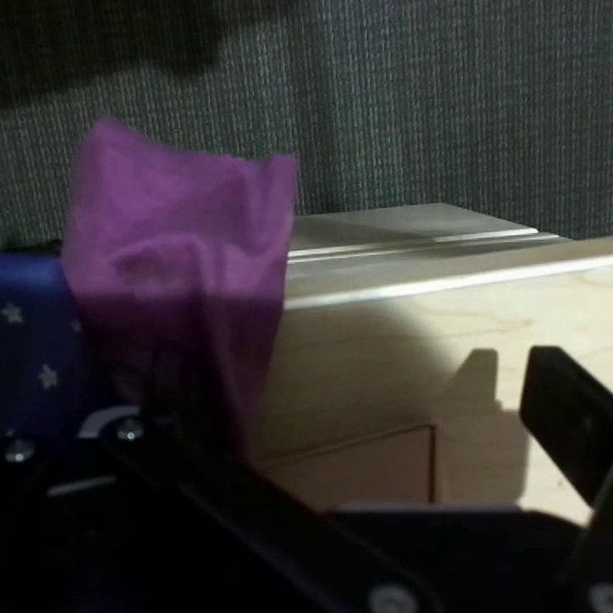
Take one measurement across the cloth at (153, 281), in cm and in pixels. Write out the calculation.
Physical span: about 5.6 cm
Edge pixels: (64, 262), (281, 308)
Apparent span = sqrt((281 - 64)^2 + (308 - 262)^2) = 222 px
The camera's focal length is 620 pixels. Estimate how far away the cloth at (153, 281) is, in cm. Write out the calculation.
Distance from the camera = focal length * physical span / apparent span = 620 * 5.6 / 222 = 15.6 cm
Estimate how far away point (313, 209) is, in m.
0.917
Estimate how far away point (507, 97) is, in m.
0.897
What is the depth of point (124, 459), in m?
0.108
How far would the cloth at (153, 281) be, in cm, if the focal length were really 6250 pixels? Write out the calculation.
Distance from the camera = focal length * physical span / apparent span = 6250 * 5.6 / 222 = 157.7 cm
